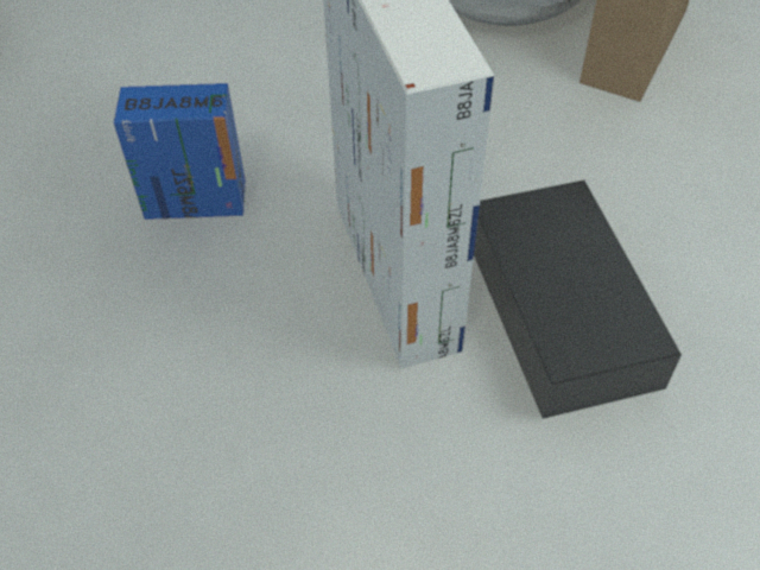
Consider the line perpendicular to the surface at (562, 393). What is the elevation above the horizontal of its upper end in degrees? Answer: roughly 0 deg
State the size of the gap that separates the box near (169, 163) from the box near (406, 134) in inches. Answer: roughly 1.9 inches
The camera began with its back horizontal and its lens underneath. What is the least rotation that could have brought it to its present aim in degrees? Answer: roughly 38 deg
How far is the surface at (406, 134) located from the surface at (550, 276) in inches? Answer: roughly 5.4 inches
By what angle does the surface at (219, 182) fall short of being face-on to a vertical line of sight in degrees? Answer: roughly 90 deg
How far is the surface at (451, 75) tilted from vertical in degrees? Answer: roughly 88 deg
